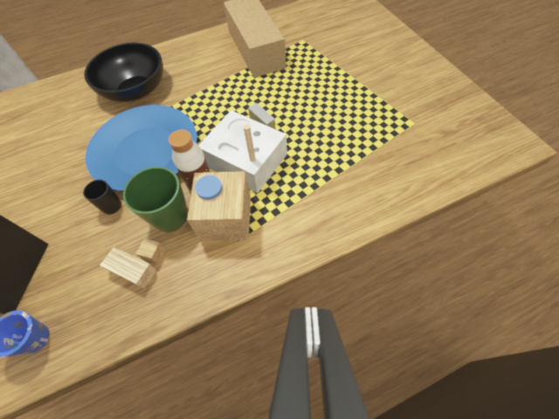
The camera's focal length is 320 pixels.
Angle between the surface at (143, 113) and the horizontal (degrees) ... 23
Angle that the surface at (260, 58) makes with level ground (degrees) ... 90
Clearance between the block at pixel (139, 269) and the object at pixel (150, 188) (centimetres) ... 4.9
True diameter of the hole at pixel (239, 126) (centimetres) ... 3.7
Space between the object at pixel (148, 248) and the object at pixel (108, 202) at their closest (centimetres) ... 8.7
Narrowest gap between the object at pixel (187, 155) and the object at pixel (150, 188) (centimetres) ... 1.1
